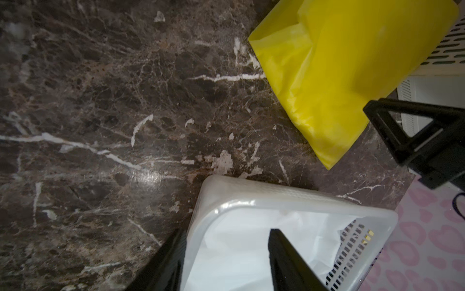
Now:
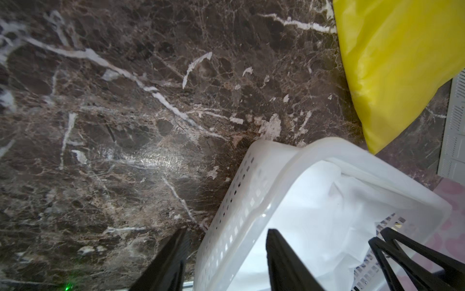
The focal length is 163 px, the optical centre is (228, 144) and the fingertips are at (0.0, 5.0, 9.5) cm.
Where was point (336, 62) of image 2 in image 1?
[273, 99]
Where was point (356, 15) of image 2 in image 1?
[276, 65]
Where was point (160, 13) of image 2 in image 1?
[100, 96]
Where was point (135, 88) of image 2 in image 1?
[90, 154]
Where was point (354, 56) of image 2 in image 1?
[283, 96]
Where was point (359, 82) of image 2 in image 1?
[293, 115]
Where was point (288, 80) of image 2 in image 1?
[229, 122]
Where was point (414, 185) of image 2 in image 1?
[349, 207]
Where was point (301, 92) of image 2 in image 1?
[245, 129]
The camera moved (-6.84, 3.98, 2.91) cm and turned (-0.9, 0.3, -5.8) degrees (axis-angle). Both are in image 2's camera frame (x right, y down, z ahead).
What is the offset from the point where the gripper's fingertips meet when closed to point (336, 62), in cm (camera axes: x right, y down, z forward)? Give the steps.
Match in image 1: (273, 99)
Lens distortion: small
Corrected for the turn = (273, 99) rotated by (0.9, -0.3, 5.8) degrees = (277, 101)
Disparity in x = 277 - 336 = -59 px
Pixels from centre = 277 - 228 = 49 px
Depth = (focal length * move right - pixels from centre * move ahead) / disparity = (163 * (-6.84) - 49 * 2.91) / (-59) = (-1114.92 - 142.59) / (-59) = -1257.51 / (-59) = 21.3 cm
Right of the camera ≈ 14.3 cm
Down from the camera ≈ -10.1 cm
From the fingertips = (right, down, depth) - fingertips = (14.3, -10.1, 21.3) - (0.0, 5.0, 9.5) = (14.3, -15.1, 11.8) cm
Between the fingers? no
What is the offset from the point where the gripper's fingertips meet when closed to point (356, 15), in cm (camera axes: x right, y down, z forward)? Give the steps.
Match in image 1: (276, 65)
Lens distortion: small
Corrected for the turn = (276, 65) rotated by (0.9, -0.3, 5.8) degrees = (283, 67)
Disparity in x = 283 - 356 = -73 px
Pixels from centre = 283 - 228 = 55 px
Depth = (focal length * move right - pixels from centre * move ahead) / disparity = (163 * (-6.84) - 55 * 2.91) / (-73) = (-1114.92 - 160.05) / (-73) = -1274.97 / (-73) = 17.5 cm
Right of the camera ≈ 13.9 cm
Down from the camera ≈ -13.0 cm
From the fingertips = (right, down, depth) - fingertips = (13.9, -13.0, 17.5) - (0.0, 5.0, 9.5) = (13.9, -18.0, 8.0) cm
Between the fingers? no
